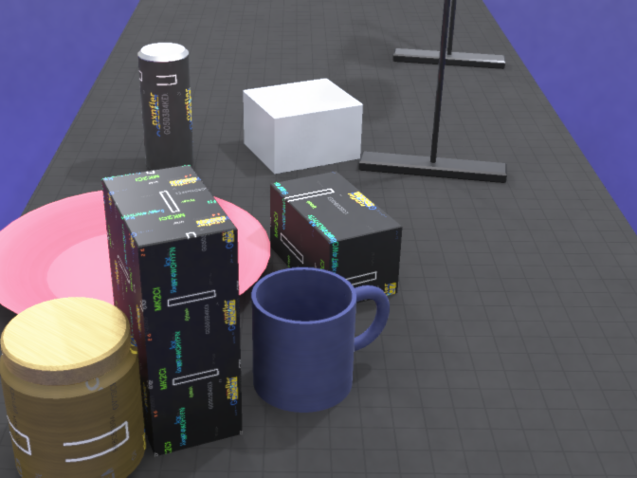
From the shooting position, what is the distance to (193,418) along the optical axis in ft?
2.069

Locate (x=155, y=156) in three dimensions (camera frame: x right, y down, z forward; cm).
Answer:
(-17.6, -9.0, 101.0)

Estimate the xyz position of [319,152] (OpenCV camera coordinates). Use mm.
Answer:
(2, -96, 1042)

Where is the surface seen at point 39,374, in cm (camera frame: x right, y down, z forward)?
(-16.5, 8.0, 54.9)

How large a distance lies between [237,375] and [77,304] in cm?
11.6

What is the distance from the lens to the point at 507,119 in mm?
1186

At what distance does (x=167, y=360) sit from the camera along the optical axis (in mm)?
600

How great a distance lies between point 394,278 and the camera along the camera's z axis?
81.2cm

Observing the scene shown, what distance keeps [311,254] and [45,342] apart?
288mm

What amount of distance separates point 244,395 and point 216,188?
352mm

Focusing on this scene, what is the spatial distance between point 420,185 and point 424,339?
0.942 feet

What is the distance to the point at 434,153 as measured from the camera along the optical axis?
3.379 ft

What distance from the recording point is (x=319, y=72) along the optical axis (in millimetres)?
1329

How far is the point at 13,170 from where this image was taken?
258.3 cm

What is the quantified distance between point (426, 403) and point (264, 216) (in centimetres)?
31.8

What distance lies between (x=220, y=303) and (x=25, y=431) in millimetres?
143

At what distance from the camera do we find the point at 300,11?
160.1 centimetres

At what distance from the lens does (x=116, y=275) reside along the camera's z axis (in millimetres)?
649
